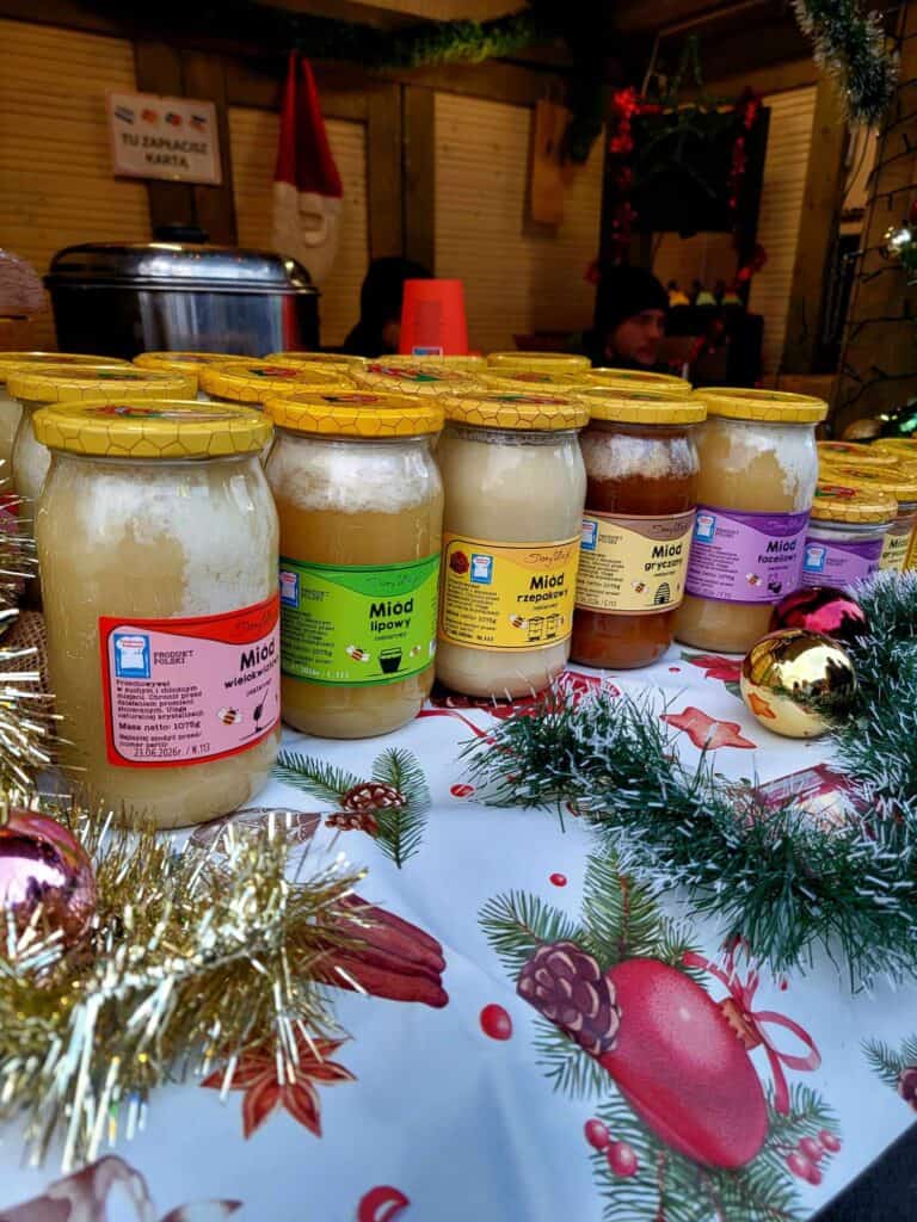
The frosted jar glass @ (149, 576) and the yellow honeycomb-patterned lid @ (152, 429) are 55 millimeters apart.
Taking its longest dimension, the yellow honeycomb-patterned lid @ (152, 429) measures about 85 millimeters.
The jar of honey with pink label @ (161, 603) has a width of 87 millimeters.
